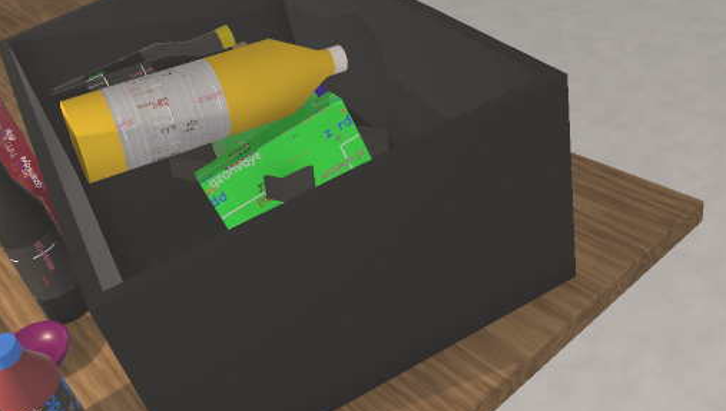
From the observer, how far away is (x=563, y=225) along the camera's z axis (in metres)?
0.706

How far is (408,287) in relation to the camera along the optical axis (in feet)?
2.127

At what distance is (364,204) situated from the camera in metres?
0.581

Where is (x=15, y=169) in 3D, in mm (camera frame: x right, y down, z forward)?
(-372, -39, 793)

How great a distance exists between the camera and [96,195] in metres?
1.027

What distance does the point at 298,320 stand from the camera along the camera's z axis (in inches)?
23.85

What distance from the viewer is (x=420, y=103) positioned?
85.3 cm

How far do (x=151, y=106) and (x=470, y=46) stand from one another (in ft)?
1.030

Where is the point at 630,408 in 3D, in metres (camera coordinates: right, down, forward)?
(0.494, 0.378, 1.489)

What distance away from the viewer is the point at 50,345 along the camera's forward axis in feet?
2.648

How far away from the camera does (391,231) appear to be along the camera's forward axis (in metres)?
0.608

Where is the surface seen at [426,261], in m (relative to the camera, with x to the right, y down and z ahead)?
(0.051, 0.046, 0.643)

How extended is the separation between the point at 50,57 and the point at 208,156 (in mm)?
253

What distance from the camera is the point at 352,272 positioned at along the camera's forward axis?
609 mm
